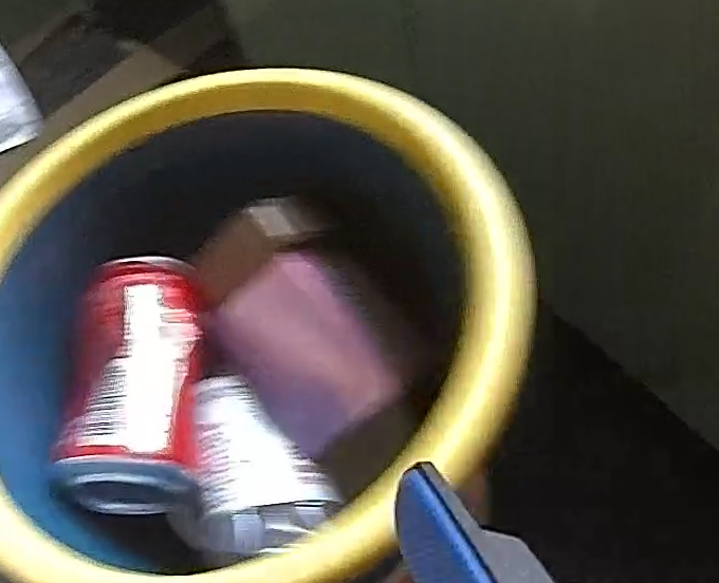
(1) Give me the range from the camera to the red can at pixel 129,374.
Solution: 10.2 in
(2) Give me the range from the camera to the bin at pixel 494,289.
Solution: 8.0 in
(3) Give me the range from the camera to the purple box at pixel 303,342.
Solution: 10.8 in
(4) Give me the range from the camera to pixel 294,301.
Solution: 10.8 in
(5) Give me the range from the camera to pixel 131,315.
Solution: 10.9 in
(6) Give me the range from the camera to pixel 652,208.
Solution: 22.5 in
